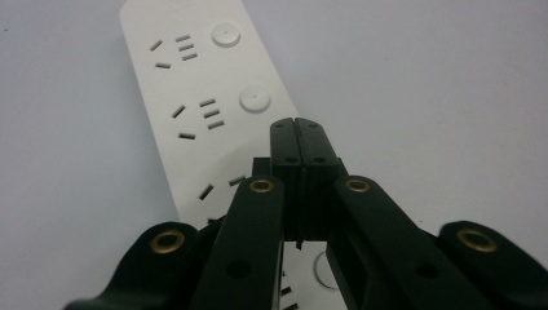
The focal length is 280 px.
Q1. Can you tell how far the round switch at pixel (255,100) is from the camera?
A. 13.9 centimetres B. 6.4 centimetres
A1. A.

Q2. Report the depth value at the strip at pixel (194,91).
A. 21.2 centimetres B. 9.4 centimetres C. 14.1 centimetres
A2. C.

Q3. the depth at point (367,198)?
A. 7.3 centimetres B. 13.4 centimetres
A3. A.

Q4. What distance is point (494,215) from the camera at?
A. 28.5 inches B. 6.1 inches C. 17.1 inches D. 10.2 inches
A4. B.

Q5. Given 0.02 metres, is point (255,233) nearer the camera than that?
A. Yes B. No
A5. B.

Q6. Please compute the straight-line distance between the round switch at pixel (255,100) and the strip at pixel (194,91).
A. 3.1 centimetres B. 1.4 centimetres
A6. A.

